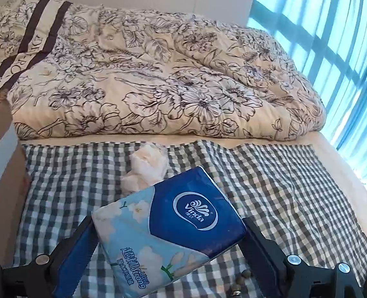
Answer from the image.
(1) depth from camera for the blue tissue pack near (172, 232)
Round it.
Solution: 8cm
(2) How far does the checked cloth near (288, 183) lie from the point of view of this shot? Round it.
Solution: 33cm
(3) Is point (236, 24) more in the foreground than point (7, 223)? Reply YES or NO.
Solution: NO
(4) camera to point (259, 205) distance pls
Round it.
Solution: 29cm
(5) Along the camera's optical axis, how much farther is point (254, 91) than point (48, 146)? Round it.
Solution: 18cm
(6) Depth estimate for point (255, 285), please. Round it.
Solution: 19cm
